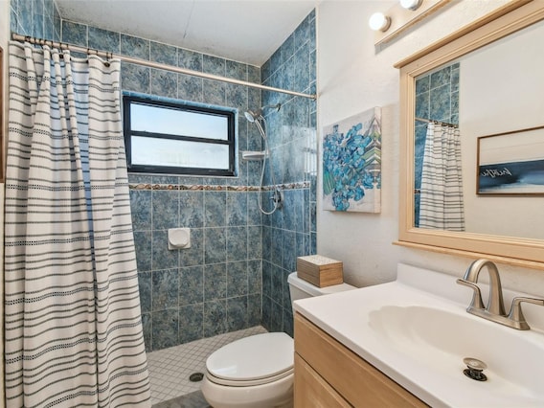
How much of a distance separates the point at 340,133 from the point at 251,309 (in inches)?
71.1

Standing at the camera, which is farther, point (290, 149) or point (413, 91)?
point (290, 149)

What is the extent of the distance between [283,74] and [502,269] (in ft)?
6.29

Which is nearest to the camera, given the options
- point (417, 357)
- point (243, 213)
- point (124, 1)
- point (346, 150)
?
point (417, 357)

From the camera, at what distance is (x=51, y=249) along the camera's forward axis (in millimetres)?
1141

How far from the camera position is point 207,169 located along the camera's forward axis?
7.87 feet

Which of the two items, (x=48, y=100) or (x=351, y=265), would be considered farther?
(x=351, y=265)

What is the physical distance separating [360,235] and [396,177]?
13.9 inches

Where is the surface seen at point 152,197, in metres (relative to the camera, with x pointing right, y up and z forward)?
(-0.94, 0.05, 2.15)

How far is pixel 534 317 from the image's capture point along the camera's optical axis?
2.41ft

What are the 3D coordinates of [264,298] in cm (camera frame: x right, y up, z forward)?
(-6, -87, 250)

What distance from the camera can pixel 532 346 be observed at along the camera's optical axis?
66 centimetres

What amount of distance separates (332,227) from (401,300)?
0.67 metres

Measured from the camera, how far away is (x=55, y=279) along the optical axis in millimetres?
1156

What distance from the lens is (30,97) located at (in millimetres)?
1121

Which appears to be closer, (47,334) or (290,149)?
(47,334)

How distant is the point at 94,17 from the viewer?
1.89 m

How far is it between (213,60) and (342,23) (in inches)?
49.7

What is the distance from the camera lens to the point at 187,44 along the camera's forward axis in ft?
7.19

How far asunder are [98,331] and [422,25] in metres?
1.87

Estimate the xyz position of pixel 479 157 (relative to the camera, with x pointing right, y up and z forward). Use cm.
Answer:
(70, 16, 90)

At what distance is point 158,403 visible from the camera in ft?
5.47

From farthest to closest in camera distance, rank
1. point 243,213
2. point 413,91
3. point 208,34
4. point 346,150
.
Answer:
1. point 243,213
2. point 208,34
3. point 346,150
4. point 413,91
